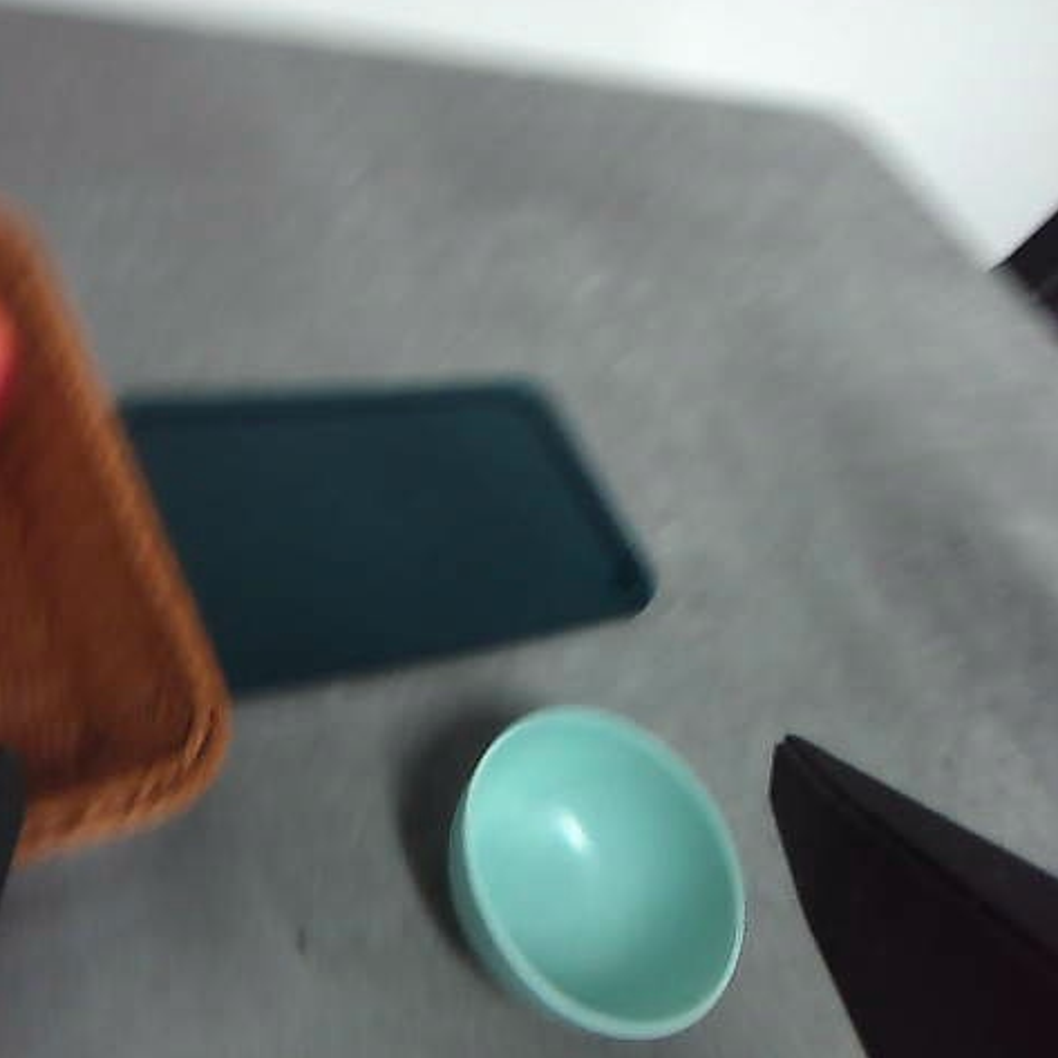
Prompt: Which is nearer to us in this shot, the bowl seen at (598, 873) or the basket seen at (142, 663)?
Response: The basket

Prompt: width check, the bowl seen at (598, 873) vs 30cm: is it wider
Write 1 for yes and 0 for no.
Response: 0

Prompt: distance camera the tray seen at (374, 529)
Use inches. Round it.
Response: About 20in

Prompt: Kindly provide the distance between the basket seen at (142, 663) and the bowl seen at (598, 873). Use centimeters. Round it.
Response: About 21cm

